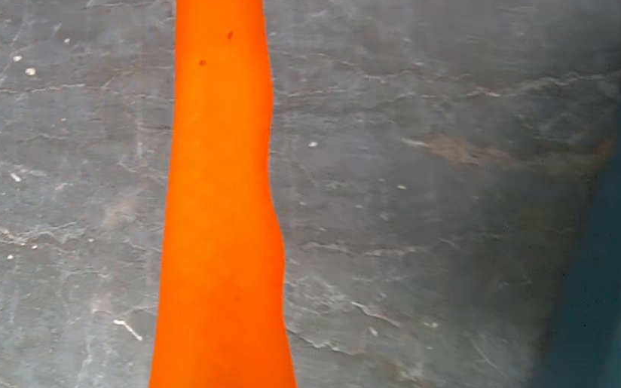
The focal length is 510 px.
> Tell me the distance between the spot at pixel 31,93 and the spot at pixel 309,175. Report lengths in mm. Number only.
147
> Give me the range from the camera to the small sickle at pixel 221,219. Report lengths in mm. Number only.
85
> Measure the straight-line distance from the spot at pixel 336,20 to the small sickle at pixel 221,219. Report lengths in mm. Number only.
203
